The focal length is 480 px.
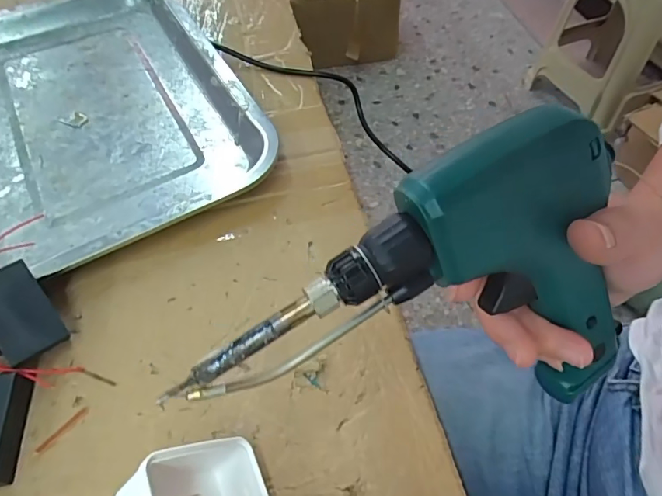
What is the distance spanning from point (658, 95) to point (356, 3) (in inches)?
37.72

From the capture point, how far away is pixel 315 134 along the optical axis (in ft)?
1.16

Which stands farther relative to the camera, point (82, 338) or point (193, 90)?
point (193, 90)

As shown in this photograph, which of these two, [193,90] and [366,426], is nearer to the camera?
[366,426]

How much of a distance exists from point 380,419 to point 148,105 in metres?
0.29

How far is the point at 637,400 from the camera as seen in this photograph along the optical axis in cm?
33.4

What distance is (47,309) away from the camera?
0.850 ft

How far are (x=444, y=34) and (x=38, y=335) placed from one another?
1.96 meters

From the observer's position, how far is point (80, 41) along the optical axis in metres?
0.44

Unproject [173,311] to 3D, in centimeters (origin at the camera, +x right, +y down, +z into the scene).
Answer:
(-9.0, 3.5, 28.0)

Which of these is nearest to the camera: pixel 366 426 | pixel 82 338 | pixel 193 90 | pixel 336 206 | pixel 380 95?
pixel 366 426

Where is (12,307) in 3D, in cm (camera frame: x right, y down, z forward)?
(-16.3, 3.0, 25.5)

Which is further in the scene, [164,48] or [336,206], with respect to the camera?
[164,48]

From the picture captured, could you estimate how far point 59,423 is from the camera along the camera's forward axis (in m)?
0.25

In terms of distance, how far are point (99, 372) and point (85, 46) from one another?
0.32 m

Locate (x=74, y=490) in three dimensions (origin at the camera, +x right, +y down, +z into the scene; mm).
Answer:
(-117, 111, 233)

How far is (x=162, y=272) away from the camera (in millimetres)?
295

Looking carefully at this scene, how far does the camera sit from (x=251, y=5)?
1.536 feet

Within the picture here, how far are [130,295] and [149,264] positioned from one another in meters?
0.02

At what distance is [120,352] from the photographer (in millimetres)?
268

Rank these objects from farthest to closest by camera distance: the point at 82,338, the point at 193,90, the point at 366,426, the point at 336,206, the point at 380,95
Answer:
the point at 380,95, the point at 193,90, the point at 336,206, the point at 82,338, the point at 366,426

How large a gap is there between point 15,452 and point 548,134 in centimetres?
27.3

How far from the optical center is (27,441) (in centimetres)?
24.5
